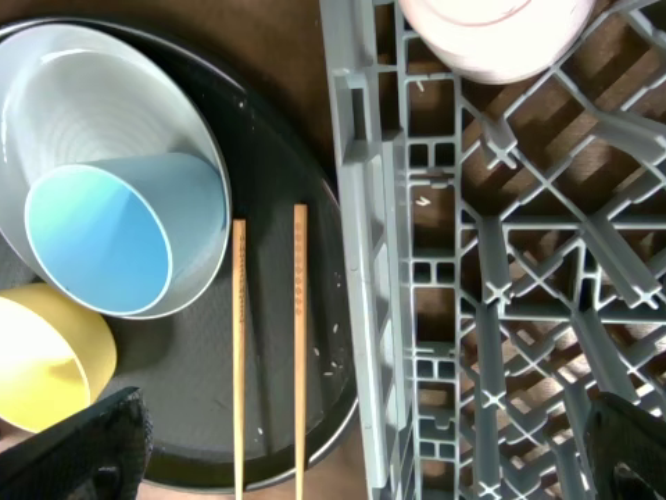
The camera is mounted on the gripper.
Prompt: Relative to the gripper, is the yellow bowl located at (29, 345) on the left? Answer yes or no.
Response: Yes.

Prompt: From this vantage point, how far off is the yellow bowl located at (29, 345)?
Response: Around 36.9 cm.

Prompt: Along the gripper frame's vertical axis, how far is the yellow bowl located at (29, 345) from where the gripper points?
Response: 15.4 cm down.

